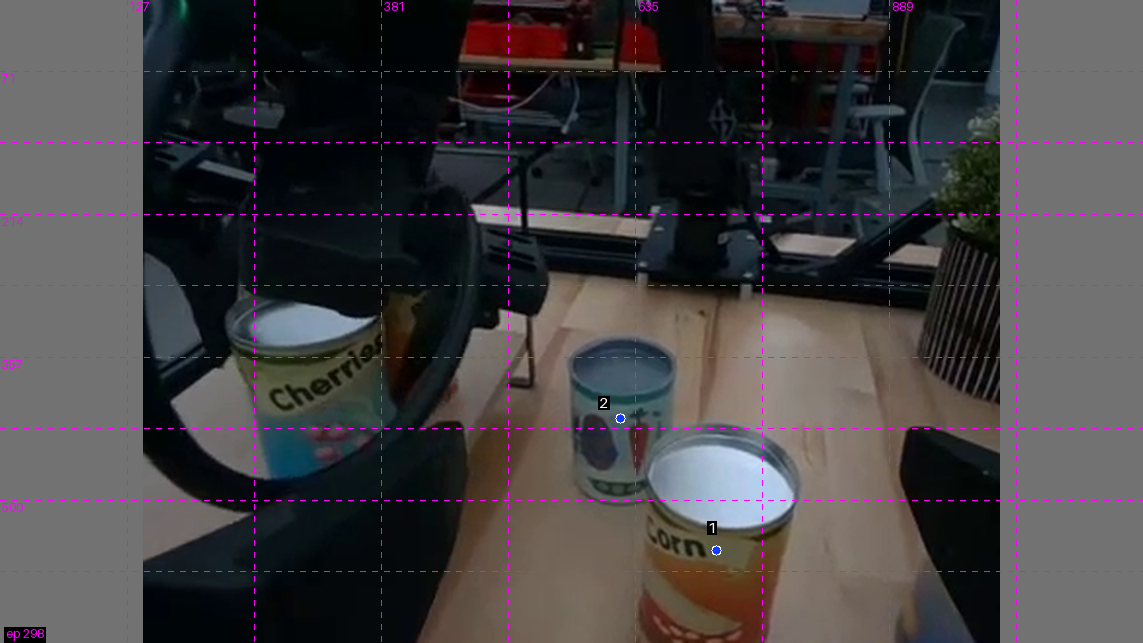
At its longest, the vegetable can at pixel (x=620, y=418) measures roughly 10.3 cm.
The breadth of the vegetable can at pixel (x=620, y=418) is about 5.9 cm.
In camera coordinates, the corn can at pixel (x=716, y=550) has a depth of 26.5 cm.
